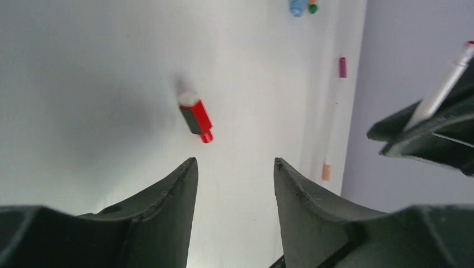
tool tip to the white pen, distance please
Report lengths in centimetres. Format: JSON
=> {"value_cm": 13.5}
